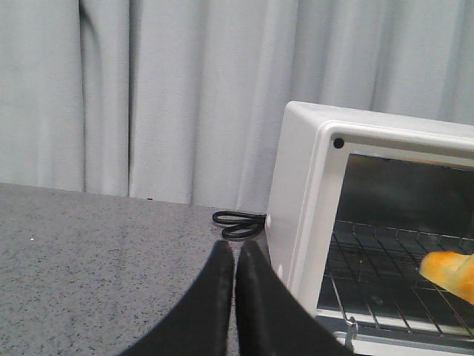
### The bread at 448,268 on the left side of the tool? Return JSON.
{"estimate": false}

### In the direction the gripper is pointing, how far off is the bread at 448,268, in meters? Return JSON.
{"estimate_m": 0.154}

